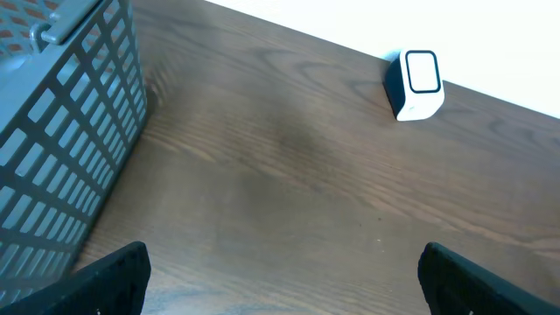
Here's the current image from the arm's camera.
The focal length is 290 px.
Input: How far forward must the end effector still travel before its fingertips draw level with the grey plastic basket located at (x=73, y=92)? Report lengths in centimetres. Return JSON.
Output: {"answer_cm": 16.5}
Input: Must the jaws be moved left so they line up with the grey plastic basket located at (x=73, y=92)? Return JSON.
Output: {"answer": true}
